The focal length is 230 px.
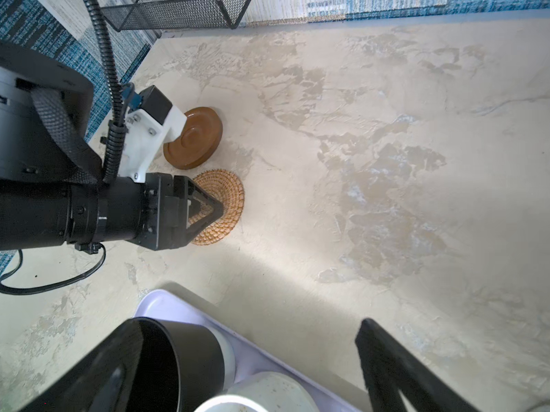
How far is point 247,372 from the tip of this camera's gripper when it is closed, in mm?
173

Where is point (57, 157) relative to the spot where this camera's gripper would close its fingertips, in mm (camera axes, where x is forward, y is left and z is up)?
(37, 125, 78)

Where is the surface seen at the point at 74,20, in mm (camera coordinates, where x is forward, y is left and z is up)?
(452, 436, 377)

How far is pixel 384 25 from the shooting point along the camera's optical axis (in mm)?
346

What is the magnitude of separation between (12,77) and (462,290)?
0.33m

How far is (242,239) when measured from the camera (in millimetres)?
287

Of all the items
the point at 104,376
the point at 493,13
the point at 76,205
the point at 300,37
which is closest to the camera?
the point at 104,376

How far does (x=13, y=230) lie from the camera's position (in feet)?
0.43

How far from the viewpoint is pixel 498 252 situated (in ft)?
0.71

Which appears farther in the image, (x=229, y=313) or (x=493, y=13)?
(x=493, y=13)

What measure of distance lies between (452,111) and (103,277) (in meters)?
0.50

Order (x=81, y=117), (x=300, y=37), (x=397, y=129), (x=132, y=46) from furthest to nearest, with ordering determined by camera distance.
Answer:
(x=132, y=46), (x=300, y=37), (x=397, y=129), (x=81, y=117)

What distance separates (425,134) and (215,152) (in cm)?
26.6

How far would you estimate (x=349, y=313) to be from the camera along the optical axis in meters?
0.23

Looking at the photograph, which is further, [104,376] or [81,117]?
[81,117]

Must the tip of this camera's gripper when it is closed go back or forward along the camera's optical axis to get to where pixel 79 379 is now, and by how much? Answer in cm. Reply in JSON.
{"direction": "back", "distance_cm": 3.6}

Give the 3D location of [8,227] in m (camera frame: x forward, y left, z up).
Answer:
(0.129, 0.169, -0.013)

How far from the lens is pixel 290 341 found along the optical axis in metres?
0.23

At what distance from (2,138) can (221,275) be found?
8.61 inches

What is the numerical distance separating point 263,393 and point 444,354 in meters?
0.15

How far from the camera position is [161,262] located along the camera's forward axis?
0.31 metres

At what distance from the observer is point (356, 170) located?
277 mm

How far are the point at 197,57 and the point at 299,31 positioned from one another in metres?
0.21

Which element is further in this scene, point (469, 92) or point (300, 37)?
point (300, 37)

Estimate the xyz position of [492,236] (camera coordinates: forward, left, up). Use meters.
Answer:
(0.220, -0.183, -0.024)

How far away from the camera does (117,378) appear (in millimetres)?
75

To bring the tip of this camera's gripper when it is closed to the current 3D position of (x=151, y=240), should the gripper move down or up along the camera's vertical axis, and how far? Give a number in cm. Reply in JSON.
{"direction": "up", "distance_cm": 1.9}
